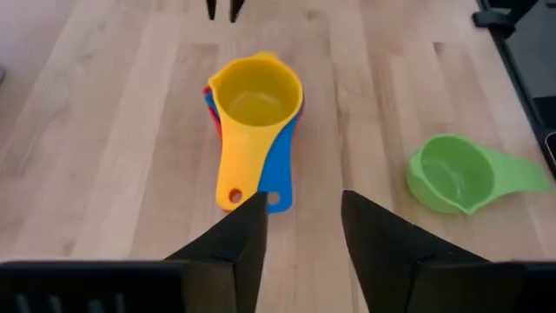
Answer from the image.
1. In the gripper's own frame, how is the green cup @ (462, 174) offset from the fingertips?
Right 16.9cm / down 5.2cm / forward 15.8cm
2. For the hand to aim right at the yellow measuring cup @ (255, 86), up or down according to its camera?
Up
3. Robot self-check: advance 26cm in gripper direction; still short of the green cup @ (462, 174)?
No
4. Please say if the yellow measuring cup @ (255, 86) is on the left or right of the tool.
Left
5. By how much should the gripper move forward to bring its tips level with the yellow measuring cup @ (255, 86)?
Approximately 19.0cm
